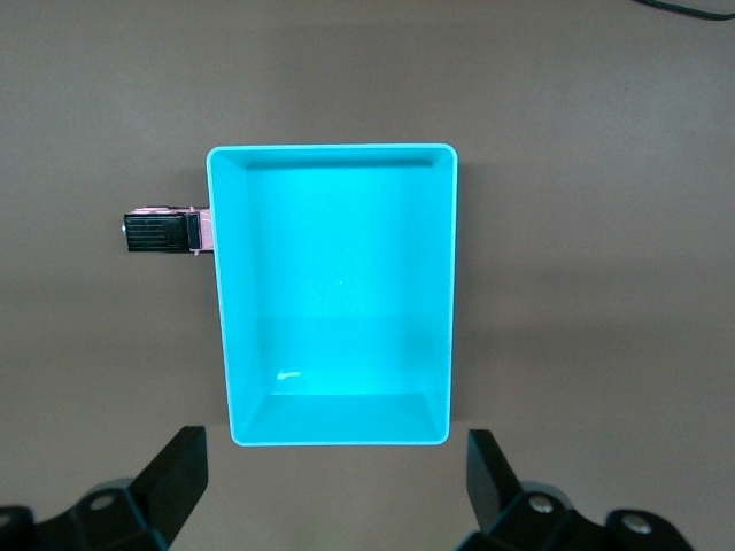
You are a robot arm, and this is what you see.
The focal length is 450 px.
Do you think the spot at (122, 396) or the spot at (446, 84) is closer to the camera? The spot at (446, 84)
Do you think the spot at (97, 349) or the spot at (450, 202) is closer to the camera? The spot at (450, 202)
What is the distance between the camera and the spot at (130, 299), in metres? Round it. 0.55 m
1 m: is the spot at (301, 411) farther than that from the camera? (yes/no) No
